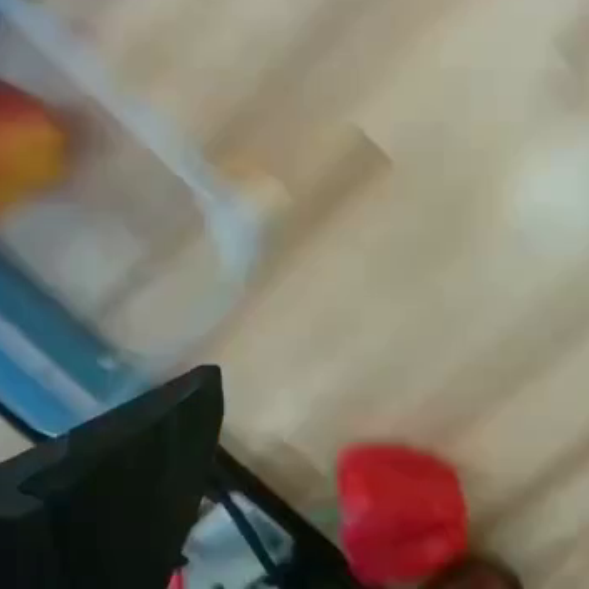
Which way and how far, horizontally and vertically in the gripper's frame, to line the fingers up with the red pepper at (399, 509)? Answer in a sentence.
To line the gripper up with the red pepper at (399, 509) in its own frame, it should move 6 mm right and 152 mm down.

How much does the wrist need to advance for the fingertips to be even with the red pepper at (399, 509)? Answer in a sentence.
Ignoring sideways offset, the red pepper at (399, 509) is ahead of the fingertips along the gripper's pointing direction by 136 mm.

